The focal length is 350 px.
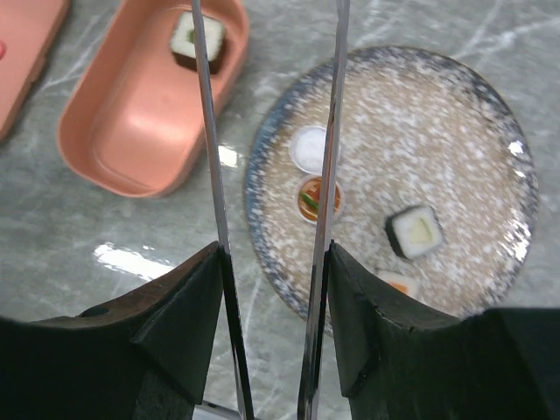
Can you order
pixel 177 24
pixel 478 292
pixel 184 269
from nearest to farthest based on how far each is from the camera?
1. pixel 184 269
2. pixel 177 24
3. pixel 478 292

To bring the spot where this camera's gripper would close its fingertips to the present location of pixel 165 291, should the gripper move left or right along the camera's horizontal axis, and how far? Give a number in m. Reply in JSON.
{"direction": "left", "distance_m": 0.026}

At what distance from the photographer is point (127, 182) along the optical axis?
0.988ft

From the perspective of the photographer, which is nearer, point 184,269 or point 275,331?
point 184,269

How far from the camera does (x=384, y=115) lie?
0.323m

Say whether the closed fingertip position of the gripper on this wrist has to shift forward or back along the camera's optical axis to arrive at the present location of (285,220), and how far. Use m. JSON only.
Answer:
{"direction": "forward", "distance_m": 0.162}

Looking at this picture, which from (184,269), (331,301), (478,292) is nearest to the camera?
(184,269)

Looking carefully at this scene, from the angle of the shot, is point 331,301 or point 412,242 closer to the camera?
point 331,301

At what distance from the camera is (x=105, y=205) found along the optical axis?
0.308 meters

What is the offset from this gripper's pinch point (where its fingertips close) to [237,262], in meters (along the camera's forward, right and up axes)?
(0.167, -0.040, -0.031)

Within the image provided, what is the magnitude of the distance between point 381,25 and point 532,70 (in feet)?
0.536

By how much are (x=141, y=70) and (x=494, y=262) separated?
1.225ft

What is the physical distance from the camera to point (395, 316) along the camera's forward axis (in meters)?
0.072

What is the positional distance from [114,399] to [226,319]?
0.863ft

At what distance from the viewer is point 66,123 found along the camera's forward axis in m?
0.270

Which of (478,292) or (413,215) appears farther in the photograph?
(478,292)

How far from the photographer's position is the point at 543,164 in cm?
34.5

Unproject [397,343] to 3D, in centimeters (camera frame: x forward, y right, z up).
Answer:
(5.2, 1.7, -2.1)

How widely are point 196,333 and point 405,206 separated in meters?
0.261

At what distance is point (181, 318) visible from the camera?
9.0cm

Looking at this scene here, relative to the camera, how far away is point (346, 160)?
12.53 inches

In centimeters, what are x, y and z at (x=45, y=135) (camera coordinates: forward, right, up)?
(30.6, -21.7, 6.5)

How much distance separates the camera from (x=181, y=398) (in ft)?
0.297

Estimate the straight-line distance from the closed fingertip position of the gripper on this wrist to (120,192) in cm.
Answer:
17.7

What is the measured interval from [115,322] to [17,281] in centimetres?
31.6

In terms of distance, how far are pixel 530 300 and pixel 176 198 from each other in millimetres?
359

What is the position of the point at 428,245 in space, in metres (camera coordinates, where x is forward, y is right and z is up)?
(0.299, 0.124, -0.033)
